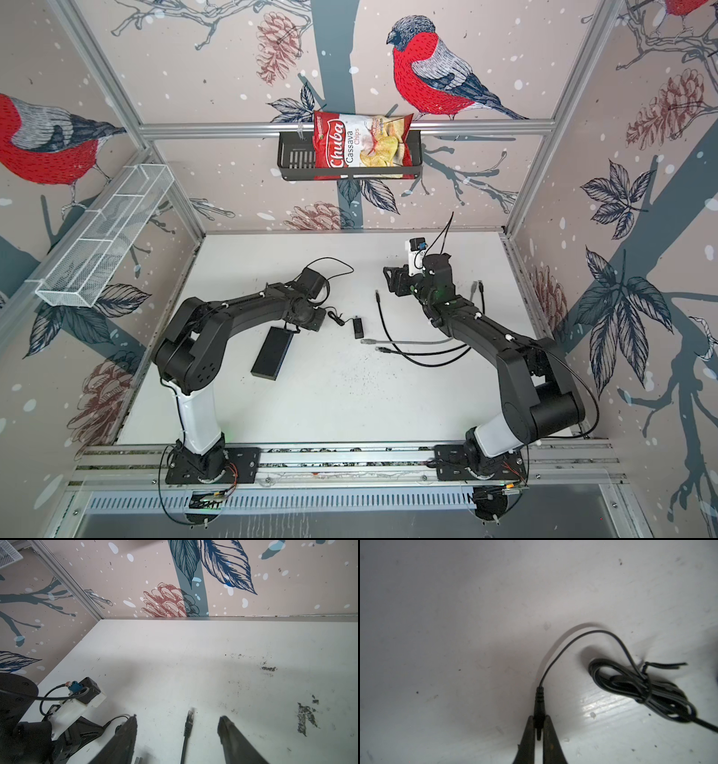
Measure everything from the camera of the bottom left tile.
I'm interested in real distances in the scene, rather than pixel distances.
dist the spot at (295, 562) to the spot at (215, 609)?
around 20.8 centimetres

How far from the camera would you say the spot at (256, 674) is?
around 26.7 centimetres

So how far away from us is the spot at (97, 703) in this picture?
around 24.2 centimetres

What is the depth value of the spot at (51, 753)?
around 20.9 centimetres

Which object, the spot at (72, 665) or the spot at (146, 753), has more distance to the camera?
the spot at (72, 665)

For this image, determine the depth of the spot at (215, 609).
around 42.8 centimetres

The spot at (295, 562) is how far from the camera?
around 27.4 centimetres

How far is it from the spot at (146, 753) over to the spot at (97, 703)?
around 13.2 centimetres

